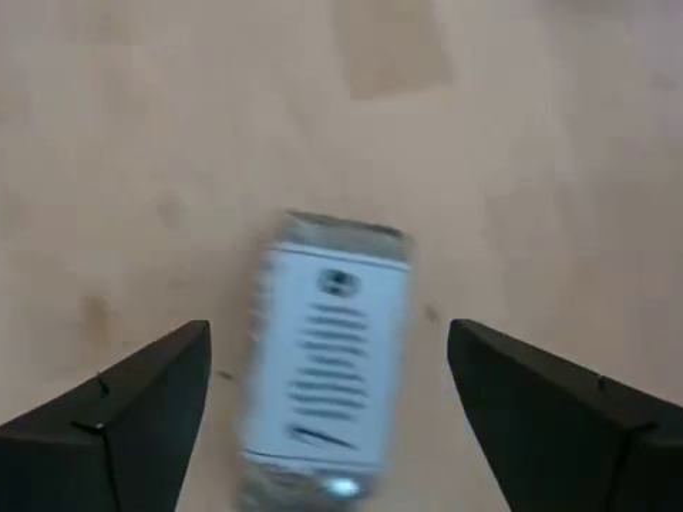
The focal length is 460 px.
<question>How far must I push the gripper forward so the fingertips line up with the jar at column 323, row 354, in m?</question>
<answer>0.023</answer>
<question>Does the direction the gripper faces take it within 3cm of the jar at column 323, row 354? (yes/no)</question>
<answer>Yes.</answer>
